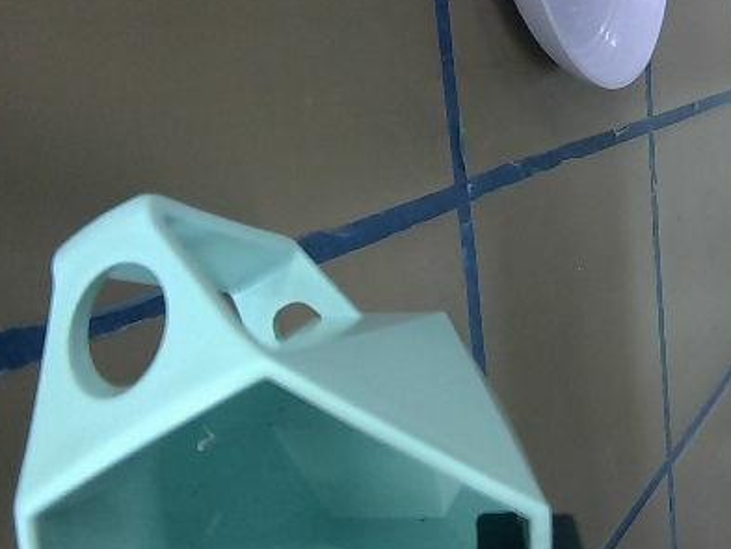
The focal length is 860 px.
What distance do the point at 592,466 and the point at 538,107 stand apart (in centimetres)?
20.9

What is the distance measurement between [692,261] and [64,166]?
0.522m

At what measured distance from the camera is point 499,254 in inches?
15.11

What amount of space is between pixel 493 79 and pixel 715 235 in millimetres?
384

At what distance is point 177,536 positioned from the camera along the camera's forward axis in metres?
0.175

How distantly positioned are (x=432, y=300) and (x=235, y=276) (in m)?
0.160

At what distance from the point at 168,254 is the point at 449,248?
0.218 meters

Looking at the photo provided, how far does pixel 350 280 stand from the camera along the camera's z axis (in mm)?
299

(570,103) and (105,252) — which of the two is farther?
(570,103)

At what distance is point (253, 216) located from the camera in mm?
262

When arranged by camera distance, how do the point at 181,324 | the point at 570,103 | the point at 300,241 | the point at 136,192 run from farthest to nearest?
the point at 570,103, the point at 300,241, the point at 136,192, the point at 181,324

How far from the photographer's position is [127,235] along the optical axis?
0.150m

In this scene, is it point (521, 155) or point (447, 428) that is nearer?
point (447, 428)

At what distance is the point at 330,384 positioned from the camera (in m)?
0.130

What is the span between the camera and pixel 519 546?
0.142 meters

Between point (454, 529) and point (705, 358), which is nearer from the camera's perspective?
point (454, 529)

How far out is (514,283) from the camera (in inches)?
15.62

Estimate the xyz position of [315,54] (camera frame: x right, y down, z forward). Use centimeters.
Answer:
(-1.6, -7.1, 28.1)

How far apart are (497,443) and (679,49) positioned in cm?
51.8

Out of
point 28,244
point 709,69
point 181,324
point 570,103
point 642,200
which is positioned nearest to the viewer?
point 181,324

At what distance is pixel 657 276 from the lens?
564 mm

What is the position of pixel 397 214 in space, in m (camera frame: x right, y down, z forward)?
(0.012, -0.022, 0.320)

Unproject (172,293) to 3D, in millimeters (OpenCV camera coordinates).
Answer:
(-30, 3, 137)
